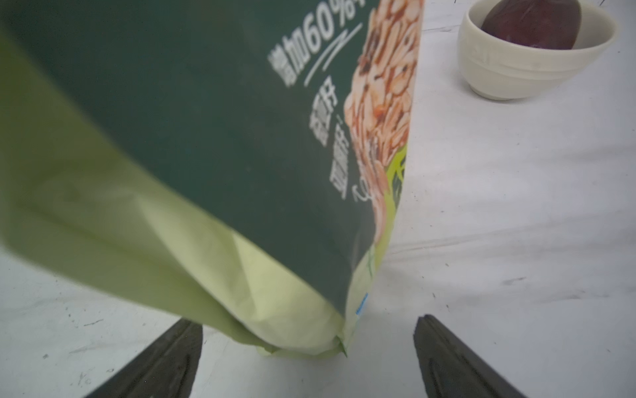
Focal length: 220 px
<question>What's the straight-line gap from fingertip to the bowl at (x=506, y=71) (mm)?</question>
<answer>The bowl is 260 mm away.</answer>
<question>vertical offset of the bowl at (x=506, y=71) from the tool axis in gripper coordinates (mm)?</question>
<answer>Move 95 mm up.</answer>
